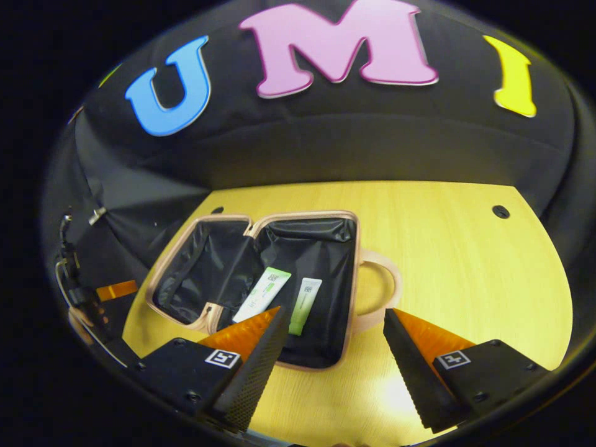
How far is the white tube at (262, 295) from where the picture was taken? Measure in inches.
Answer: 13.2 inches
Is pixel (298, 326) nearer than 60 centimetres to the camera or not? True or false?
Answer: True
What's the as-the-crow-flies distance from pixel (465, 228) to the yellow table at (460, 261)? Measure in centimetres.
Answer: 11.0 centimetres
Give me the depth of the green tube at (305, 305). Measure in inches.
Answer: 12.4 inches
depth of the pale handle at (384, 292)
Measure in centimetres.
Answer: 30.4 centimetres
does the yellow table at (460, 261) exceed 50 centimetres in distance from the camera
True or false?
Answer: False
